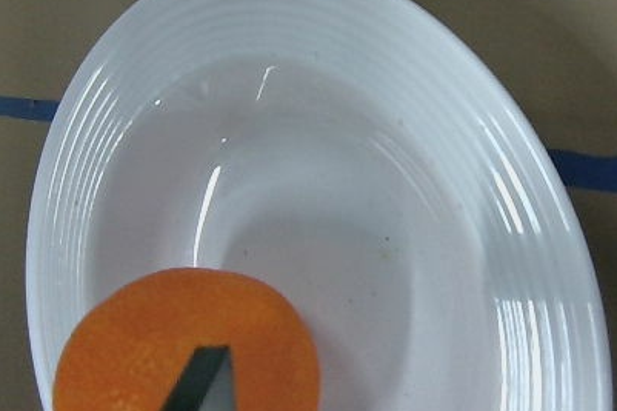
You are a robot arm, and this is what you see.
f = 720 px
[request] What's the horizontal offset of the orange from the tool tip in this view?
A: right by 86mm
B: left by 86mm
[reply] B
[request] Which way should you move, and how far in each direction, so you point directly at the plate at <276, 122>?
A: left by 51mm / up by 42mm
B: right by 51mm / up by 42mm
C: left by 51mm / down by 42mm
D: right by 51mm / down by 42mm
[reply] A
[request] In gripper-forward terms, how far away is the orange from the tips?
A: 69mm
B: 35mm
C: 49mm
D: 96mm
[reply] B
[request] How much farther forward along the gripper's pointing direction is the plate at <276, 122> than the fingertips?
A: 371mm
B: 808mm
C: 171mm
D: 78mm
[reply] D
